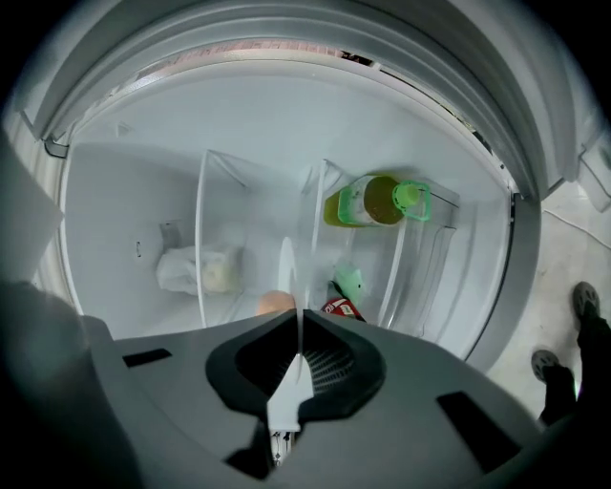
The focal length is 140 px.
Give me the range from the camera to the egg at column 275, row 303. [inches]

5.2 in

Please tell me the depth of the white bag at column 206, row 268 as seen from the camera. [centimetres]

33.8 cm

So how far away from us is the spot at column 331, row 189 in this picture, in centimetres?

35.4 cm

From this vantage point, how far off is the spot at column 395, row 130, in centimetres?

11.8 cm

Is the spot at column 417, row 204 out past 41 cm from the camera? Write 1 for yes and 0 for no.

0

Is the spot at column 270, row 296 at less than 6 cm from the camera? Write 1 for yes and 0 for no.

0

